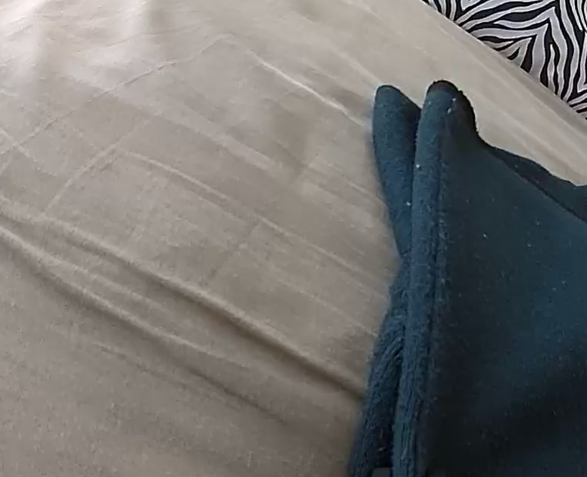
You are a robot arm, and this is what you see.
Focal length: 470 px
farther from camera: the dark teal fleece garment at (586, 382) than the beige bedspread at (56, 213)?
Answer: Yep
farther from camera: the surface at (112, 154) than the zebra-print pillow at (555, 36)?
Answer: Nope
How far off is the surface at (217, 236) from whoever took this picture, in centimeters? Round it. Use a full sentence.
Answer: Along the camera's viewing axis, the surface at (217, 236) is 14 cm out.
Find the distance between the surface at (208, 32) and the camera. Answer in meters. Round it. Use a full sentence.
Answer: The surface at (208, 32) sits 0.24 m from the camera.
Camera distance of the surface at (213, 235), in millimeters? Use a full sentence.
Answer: The surface at (213, 235) lies at roughly 141 mm from the camera.
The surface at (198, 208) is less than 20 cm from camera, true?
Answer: Yep
